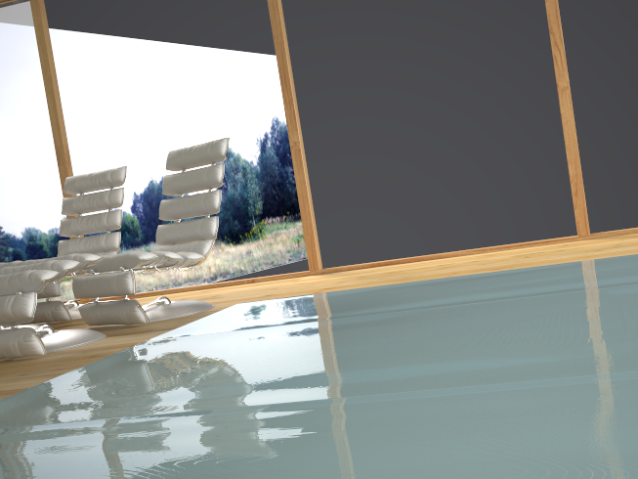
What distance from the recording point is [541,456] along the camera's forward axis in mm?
1513

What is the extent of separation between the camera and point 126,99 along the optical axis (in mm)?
6548

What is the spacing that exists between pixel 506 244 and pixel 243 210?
1.91 m

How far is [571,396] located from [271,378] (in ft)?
3.36

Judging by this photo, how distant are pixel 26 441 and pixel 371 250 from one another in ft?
13.1

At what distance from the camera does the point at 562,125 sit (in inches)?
222

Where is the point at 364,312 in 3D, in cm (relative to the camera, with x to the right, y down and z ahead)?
(20, 32, 379)

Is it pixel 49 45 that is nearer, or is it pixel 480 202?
pixel 480 202

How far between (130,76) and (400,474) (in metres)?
5.47

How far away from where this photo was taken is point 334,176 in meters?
6.12

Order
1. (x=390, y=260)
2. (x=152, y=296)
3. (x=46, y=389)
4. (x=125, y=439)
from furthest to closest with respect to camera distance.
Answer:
(x=152, y=296)
(x=390, y=260)
(x=46, y=389)
(x=125, y=439)

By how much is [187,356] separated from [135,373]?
0.27 m

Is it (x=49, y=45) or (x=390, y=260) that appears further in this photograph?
(x=49, y=45)

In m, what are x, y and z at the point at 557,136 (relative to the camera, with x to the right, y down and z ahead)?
(1.57, -0.68, 5.65)

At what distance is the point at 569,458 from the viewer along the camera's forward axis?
1.47 meters

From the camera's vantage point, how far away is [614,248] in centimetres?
481

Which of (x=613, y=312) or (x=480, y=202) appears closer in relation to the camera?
(x=613, y=312)

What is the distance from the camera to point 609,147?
5556 millimetres

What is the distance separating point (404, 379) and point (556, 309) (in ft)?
3.21

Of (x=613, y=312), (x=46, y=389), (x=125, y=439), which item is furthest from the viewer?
(x=46, y=389)

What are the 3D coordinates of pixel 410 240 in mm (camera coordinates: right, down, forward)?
(639, 10, 5997)

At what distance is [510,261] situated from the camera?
5.00 meters

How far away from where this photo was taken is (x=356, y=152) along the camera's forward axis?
6.06m
